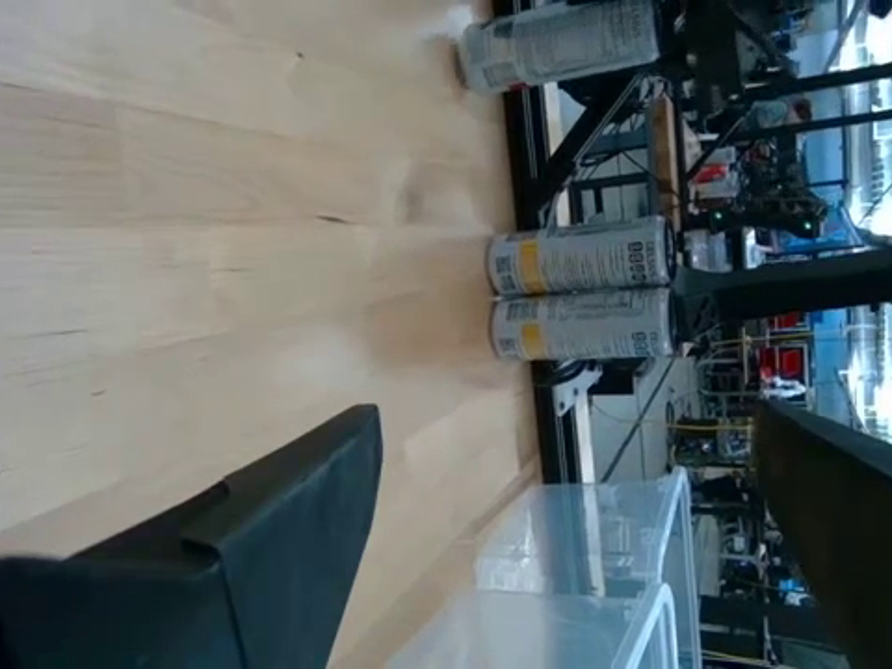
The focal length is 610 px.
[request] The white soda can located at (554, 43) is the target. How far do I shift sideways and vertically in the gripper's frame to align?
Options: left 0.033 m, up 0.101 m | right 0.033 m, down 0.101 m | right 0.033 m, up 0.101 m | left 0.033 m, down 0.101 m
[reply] right 0.033 m, up 0.101 m
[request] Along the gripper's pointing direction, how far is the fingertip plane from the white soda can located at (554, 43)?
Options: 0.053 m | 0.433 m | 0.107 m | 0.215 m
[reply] 0.433 m
